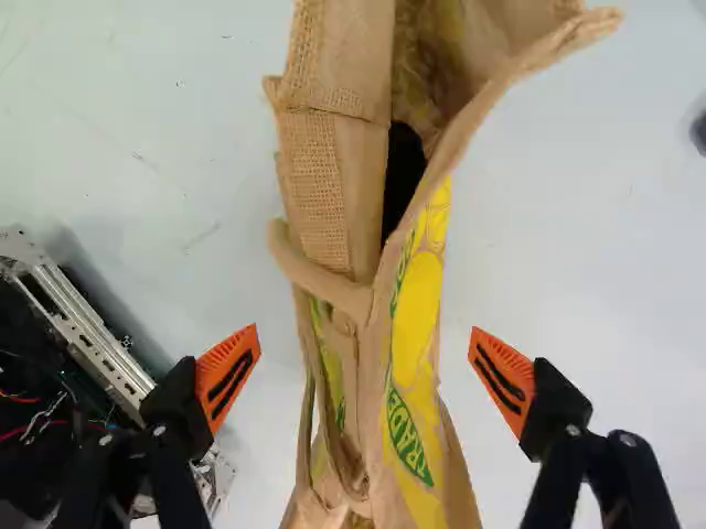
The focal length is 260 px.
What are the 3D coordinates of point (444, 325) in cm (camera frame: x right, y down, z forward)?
(14.0, 8.8, 45.9)

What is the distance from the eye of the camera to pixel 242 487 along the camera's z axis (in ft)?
2.060

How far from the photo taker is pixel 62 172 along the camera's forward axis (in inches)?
14.89

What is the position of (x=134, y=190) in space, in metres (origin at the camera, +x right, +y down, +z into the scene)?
(-0.340, -0.126, 0.389)

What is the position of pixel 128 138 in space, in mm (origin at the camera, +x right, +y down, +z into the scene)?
(-324, -189, 360)

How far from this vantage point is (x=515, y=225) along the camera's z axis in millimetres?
394

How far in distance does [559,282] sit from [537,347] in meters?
0.126

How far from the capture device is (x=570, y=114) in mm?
339

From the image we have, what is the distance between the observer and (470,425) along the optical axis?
545 mm

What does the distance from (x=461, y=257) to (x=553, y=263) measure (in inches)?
5.74

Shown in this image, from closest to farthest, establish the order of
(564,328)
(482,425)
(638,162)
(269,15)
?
(269,15) → (638,162) → (564,328) → (482,425)

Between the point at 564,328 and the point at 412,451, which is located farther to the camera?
the point at 564,328

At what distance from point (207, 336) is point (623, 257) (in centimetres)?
70.6

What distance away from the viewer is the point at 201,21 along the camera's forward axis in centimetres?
30.7

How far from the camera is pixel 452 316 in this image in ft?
1.484

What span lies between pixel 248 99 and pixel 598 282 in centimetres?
58.6

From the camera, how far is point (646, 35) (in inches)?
11.94

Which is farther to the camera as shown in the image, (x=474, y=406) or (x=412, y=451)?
(x=474, y=406)

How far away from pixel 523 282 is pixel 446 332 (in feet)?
0.487

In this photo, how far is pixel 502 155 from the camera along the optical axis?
0.359 meters

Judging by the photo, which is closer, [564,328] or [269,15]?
[269,15]

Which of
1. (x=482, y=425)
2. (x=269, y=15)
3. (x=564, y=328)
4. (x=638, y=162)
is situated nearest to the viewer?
(x=269, y=15)

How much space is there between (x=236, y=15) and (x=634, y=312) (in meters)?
0.731
